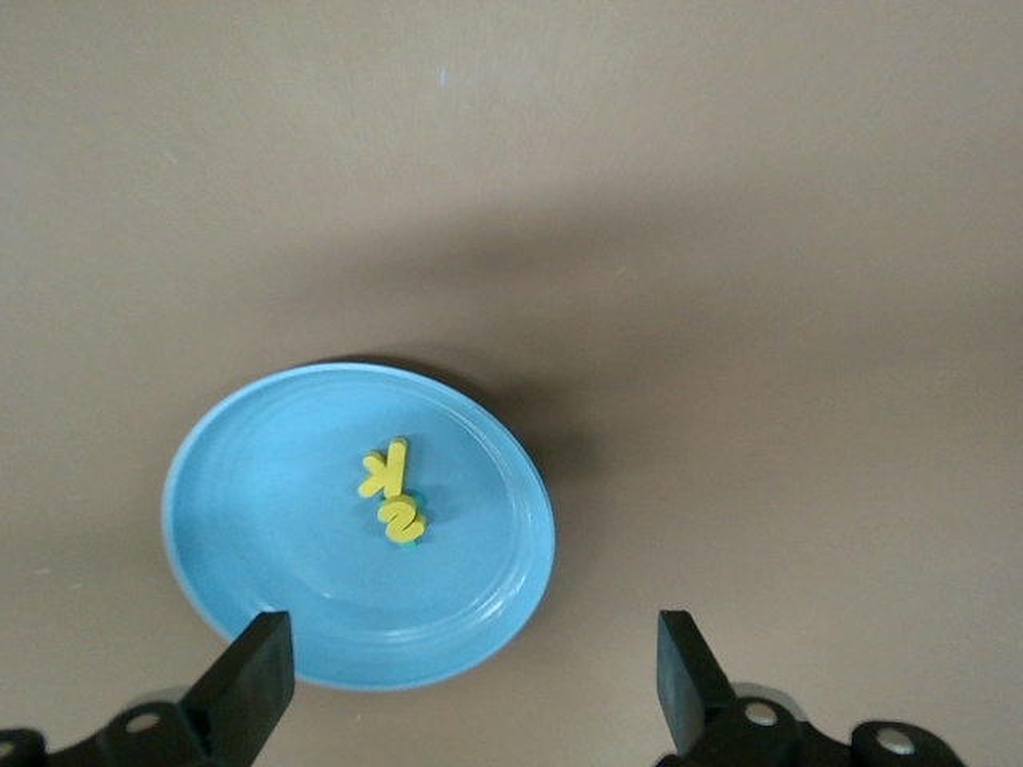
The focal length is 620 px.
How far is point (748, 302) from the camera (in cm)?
30.6
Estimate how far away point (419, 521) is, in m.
0.323
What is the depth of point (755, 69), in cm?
26.8
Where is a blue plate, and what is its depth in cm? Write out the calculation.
Pixel: (272, 528)
Edge pixels: (192, 433), (529, 616)
Apparent size = √((529 - 192)² + (616 - 433)²) = 383 px
Actual size ≈ 19.6 cm
Distance from the camera = focal length × actual size / apparent size = 620 × 19.6 / 383 = 31.7 cm
